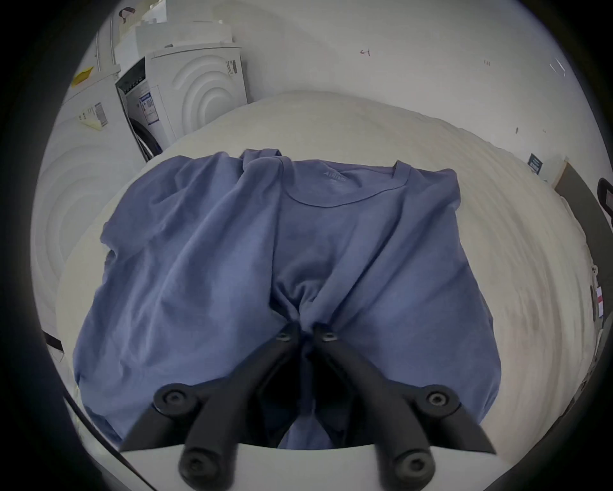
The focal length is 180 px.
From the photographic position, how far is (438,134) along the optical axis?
1.165 ft

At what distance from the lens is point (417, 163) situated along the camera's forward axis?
0.223m

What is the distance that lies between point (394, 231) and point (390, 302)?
0.057 m

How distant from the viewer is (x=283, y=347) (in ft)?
0.257

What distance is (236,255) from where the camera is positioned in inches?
4.81

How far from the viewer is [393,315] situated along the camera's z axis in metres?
0.108

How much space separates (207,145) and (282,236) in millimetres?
288

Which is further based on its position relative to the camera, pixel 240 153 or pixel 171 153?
pixel 171 153

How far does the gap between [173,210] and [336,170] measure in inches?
6.91

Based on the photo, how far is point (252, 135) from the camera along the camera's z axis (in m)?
0.287

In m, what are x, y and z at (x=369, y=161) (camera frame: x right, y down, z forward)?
(0.085, -0.114, 0.219)

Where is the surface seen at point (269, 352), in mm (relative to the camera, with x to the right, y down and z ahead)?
(-17, 49, 73)

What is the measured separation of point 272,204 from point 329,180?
6.9cm

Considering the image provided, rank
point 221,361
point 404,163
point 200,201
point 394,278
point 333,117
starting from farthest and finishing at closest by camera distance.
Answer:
point 333,117 → point 404,163 → point 200,201 → point 394,278 → point 221,361

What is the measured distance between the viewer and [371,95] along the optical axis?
653mm

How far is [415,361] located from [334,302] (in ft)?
0.227

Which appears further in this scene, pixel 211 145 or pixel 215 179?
pixel 211 145

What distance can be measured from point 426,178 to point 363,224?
11.9 cm

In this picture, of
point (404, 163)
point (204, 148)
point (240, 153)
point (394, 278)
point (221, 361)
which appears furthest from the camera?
point (204, 148)

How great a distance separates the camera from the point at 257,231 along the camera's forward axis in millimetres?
130

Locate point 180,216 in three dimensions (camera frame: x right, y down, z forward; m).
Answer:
(-0.122, -0.028, 0.146)

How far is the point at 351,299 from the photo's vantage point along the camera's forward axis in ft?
0.373

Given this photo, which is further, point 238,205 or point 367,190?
point 367,190
